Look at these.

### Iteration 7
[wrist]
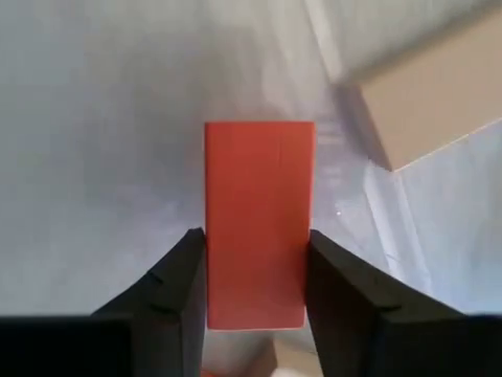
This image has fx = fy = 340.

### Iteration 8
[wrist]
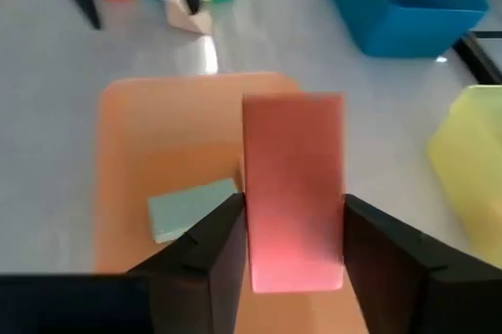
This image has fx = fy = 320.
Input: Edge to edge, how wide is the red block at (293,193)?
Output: 2.8 centimeters
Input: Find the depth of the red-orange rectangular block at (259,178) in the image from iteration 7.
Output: 8.6 centimeters
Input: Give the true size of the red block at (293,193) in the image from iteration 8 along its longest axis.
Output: 5.9 centimeters
